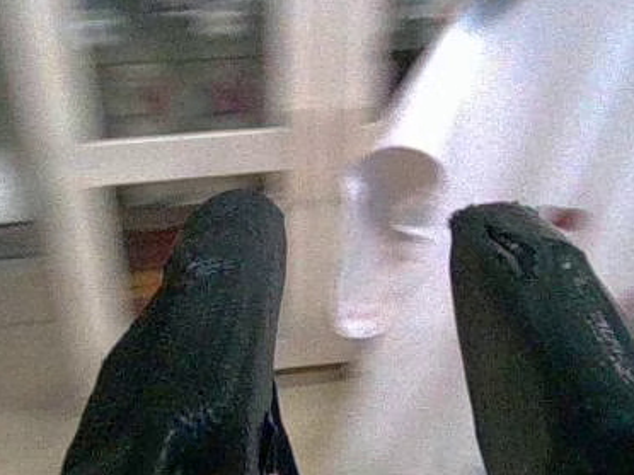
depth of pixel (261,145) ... 0.861 m
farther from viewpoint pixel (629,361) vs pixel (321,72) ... pixel (321,72)
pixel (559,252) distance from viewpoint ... 0.078 m
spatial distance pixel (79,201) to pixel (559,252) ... 0.848 m
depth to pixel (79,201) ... 0.861 m
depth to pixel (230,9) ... 0.848 m
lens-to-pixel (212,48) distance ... 0.871 m
